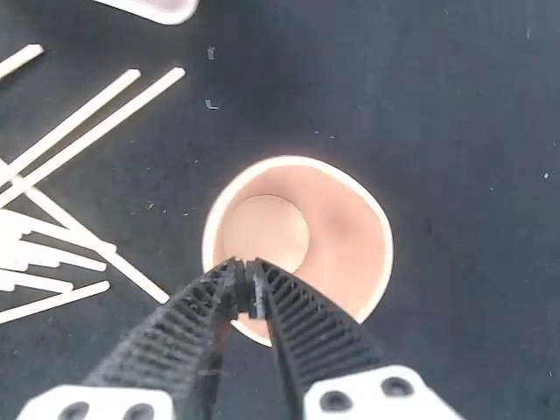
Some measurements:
Which is at less depth: the spot at pixel (x=164, y=377) or the spot at pixel (x=205, y=45)? spot at pixel (x=164, y=377)
what is distance of the spot at pixel (x=374, y=26) to the camera
Measure in inches. 10.6
What's the as-the-crow-flies distance from the spot at pixel (x=265, y=59) to the spot at pixel (x=164, y=377)? Measure in inches. 8.6
